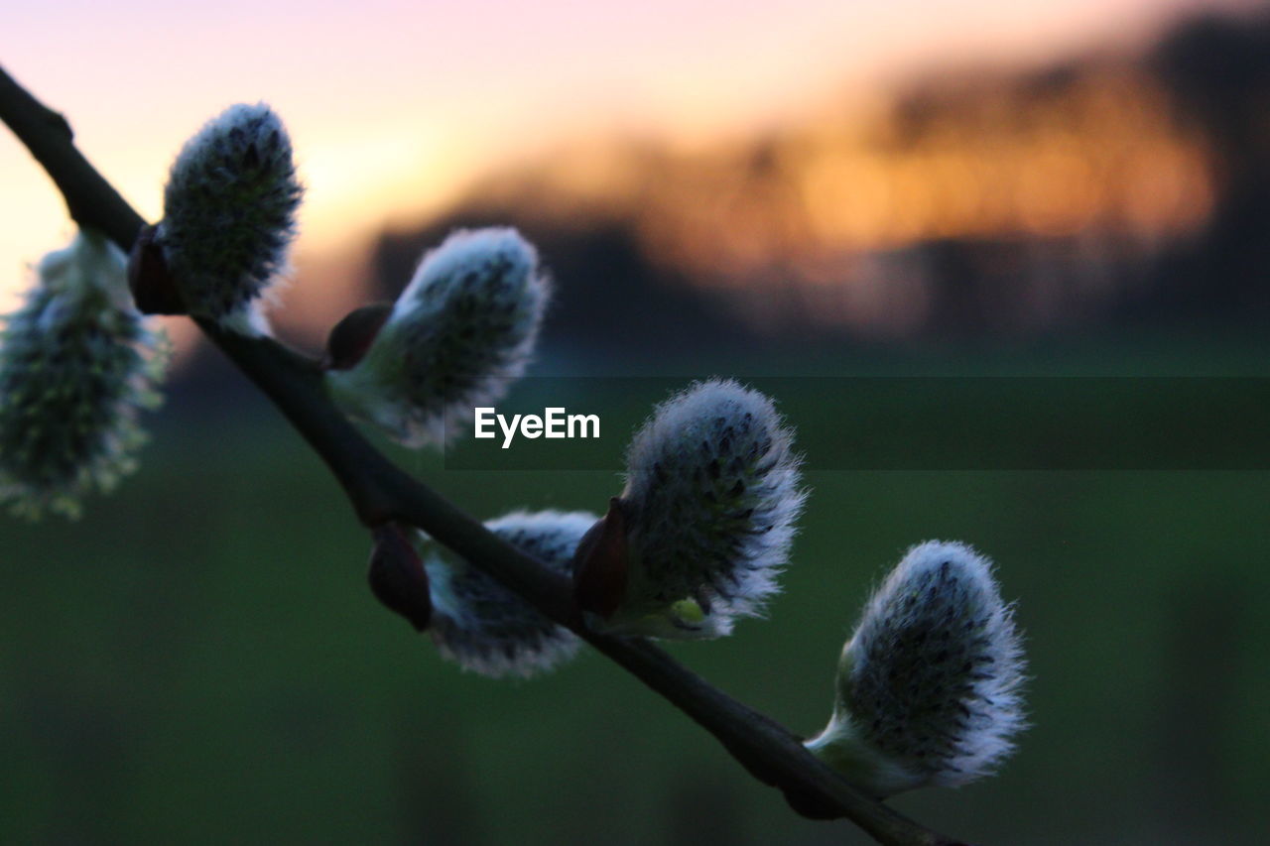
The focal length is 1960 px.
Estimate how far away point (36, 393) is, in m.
0.224
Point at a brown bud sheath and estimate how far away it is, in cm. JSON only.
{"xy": [602, 563], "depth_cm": 16.7}
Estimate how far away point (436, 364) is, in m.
0.208
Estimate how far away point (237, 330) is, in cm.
18.7
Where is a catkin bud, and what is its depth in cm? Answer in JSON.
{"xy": [697, 517], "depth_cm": 16.5}
